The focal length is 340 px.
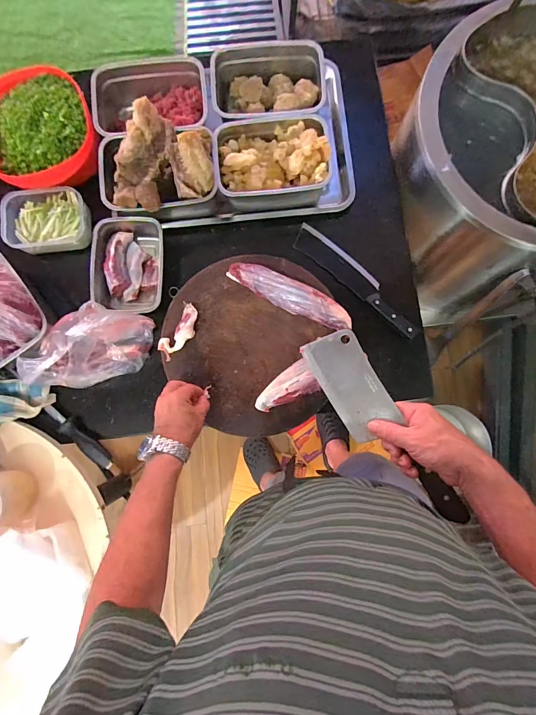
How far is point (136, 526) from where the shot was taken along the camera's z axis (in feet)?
1.338

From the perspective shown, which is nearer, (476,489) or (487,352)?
(476,489)

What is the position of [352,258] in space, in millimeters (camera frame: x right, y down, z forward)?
(166, -195, 673)

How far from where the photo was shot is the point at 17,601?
1.771 feet

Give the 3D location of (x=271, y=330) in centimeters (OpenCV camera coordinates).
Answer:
(0.6, -5.0, 64.1)

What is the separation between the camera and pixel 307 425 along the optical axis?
1.281m

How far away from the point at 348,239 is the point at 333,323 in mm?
194

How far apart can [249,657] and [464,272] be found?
0.926 metres

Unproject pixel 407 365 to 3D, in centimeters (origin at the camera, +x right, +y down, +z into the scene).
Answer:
(26.5, 1.6, 65.1)

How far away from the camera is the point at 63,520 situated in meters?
0.571

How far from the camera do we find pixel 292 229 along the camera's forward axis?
69.7 cm

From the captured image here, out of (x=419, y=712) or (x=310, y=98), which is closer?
(x=419, y=712)

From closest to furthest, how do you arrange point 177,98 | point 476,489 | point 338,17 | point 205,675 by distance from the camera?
1. point 205,675
2. point 476,489
3. point 177,98
4. point 338,17

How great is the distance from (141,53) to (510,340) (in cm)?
193.6

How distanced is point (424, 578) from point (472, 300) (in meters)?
0.837

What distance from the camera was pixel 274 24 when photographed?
1.523 meters

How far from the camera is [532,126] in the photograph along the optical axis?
0.590m

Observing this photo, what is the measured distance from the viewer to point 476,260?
82.5 centimetres

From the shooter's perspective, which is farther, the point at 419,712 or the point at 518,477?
the point at 518,477

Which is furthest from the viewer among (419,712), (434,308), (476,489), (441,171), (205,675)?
(434,308)

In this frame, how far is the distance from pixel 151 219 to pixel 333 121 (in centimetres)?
42.5

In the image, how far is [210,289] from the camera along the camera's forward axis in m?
0.643

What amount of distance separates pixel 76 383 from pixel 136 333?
13.7 centimetres
